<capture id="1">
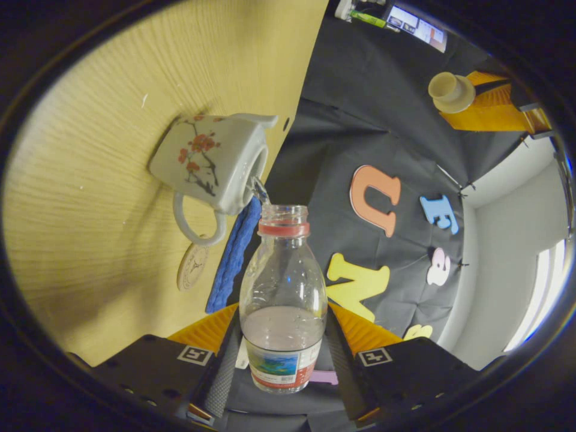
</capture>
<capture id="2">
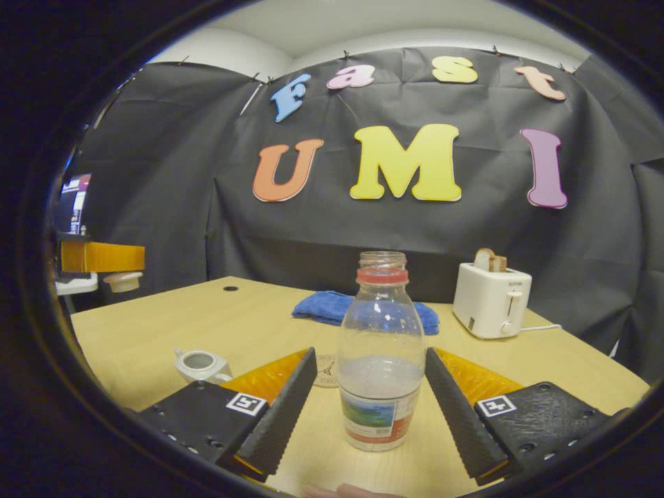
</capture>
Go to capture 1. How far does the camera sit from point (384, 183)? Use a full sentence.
Point (384, 183) lies at roughly 914 millimeters from the camera.
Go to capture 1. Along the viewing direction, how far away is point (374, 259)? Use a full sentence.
The depth at point (374, 259) is 785 millimeters.
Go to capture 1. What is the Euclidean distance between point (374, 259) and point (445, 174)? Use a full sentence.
The distance of point (374, 259) from point (445, 174) is about 1124 millimeters.
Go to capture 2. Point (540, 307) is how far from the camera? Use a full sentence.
From where the picture was taken, point (540, 307) is about 445 millimeters away.
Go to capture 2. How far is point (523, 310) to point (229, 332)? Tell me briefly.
Straight-line distance, point (523, 310) to point (229, 332): 628 millimeters.
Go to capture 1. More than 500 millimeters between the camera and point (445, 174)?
Yes
